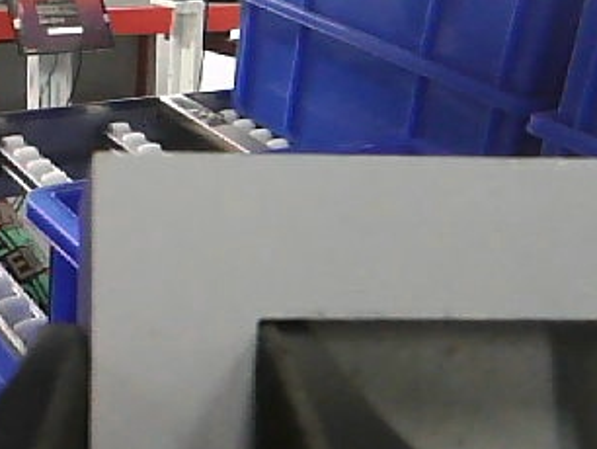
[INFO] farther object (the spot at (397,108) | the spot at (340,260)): The spot at (397,108)
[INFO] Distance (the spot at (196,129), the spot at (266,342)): 107.1cm
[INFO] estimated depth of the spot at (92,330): 11.0cm
